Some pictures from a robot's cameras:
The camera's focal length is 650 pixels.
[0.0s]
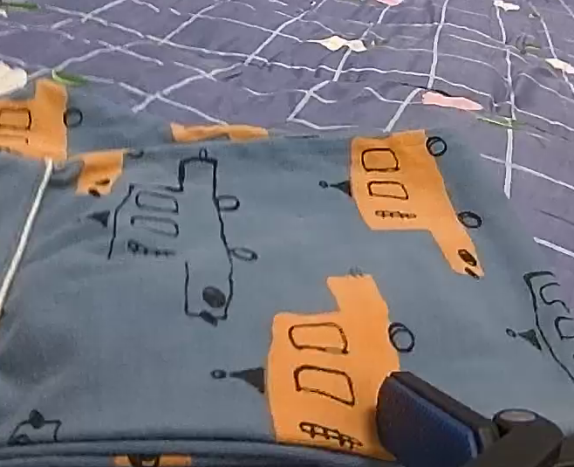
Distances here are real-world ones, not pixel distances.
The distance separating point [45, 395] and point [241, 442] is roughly 4.6 centimeters.
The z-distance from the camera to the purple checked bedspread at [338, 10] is 62.8 centimeters.
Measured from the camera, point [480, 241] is 23.6 centimeters away.
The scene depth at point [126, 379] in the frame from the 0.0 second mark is 14.4 centimeters.
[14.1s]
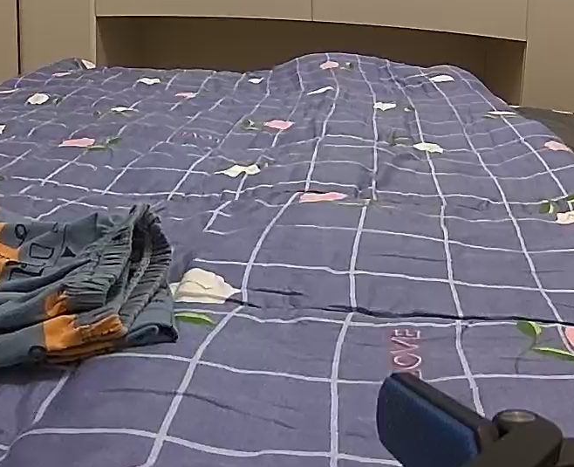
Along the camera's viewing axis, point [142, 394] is 26.4 centimeters out.
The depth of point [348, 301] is 38.4 centimeters.
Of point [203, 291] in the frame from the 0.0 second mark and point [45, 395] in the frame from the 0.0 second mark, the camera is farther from point [203, 291] in the frame from the 0.0 second mark.
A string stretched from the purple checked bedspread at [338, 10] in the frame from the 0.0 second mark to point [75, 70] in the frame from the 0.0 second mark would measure 35.4 centimeters.
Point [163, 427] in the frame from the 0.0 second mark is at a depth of 13.3 centimeters.
